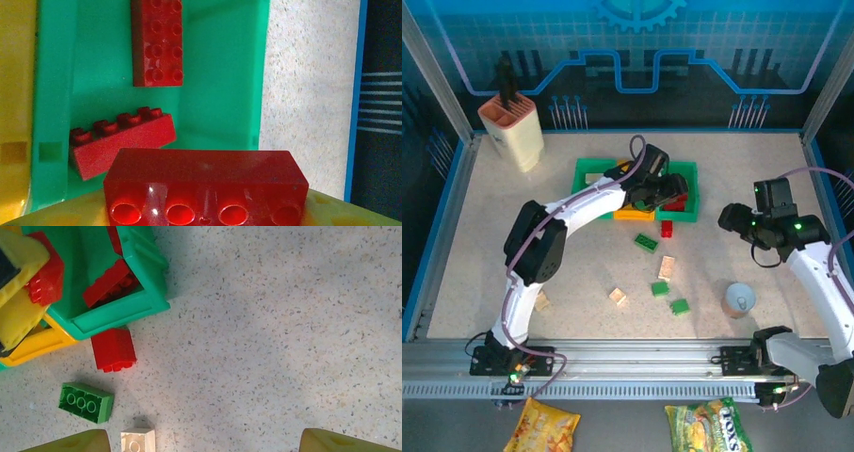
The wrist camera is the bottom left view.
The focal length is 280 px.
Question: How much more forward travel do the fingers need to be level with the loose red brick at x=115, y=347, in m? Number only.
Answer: 0.192

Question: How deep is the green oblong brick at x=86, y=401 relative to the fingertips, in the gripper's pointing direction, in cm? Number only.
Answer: 18.6

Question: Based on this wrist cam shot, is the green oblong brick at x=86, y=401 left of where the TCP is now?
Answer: yes

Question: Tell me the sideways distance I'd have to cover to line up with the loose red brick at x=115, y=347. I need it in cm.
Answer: left 9.3

